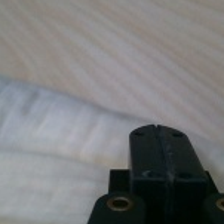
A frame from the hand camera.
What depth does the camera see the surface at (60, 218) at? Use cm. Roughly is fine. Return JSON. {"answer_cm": 9}
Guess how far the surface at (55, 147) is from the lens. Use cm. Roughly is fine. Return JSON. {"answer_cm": 11}
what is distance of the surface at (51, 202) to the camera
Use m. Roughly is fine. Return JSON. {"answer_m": 0.09}
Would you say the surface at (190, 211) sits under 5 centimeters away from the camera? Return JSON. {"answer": false}
